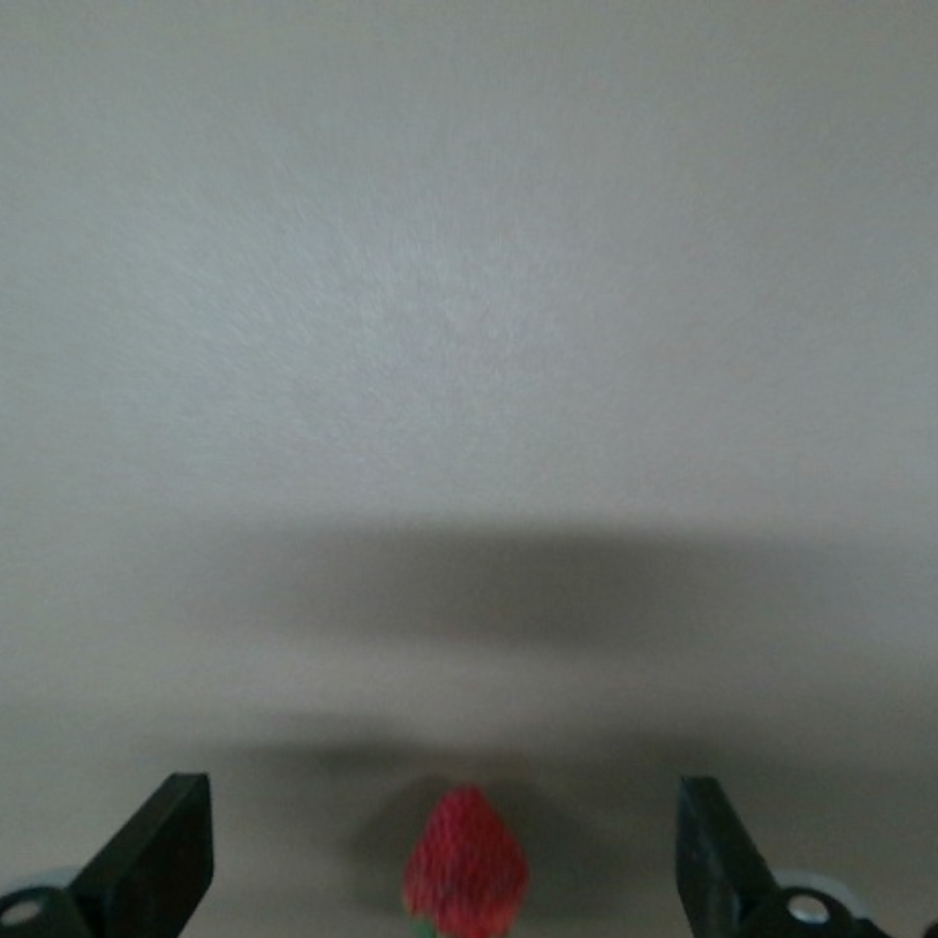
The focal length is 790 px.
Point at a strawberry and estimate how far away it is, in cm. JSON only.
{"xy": [463, 878], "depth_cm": 20.2}
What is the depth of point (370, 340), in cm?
21.2
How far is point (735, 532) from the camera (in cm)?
22.0
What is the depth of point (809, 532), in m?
0.221
